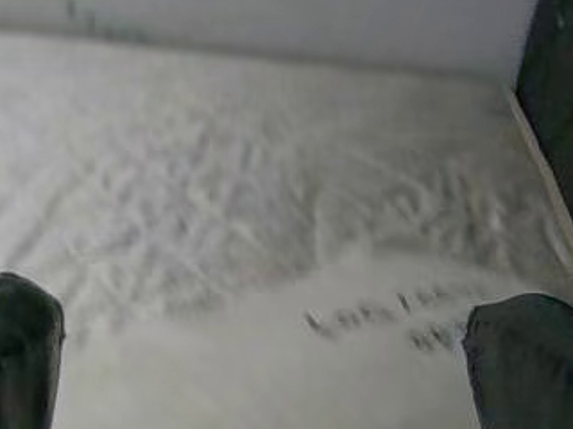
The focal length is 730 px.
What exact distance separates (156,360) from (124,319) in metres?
0.28

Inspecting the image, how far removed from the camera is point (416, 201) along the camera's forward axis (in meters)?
0.97

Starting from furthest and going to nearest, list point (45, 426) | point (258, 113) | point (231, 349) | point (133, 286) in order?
point (258, 113)
point (133, 286)
point (231, 349)
point (45, 426)

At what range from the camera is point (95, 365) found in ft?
1.46

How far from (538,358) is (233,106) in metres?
1.12

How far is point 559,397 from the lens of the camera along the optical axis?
8.0 centimetres

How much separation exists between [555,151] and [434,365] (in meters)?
0.70

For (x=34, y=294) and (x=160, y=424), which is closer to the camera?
(x=34, y=294)

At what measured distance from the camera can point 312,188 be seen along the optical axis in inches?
38.26

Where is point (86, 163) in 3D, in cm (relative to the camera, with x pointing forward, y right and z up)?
(97.4, -27.0, 6.9)

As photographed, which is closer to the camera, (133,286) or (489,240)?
(133,286)

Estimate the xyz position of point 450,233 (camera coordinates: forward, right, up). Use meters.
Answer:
(0.907, 0.196, -0.025)

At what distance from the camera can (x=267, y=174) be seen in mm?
995

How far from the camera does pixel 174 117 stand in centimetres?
113.3

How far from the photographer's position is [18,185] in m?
0.91

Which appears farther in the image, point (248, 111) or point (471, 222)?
point (248, 111)

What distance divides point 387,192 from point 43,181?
447 mm

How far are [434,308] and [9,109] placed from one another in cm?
82.9

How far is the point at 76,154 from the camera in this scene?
3.254 ft

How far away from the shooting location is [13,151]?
38.82 inches

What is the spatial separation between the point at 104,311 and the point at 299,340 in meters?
0.32

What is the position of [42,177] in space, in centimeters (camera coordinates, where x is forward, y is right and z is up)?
(92.9, -31.8, 4.8)

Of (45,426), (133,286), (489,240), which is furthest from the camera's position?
(489,240)
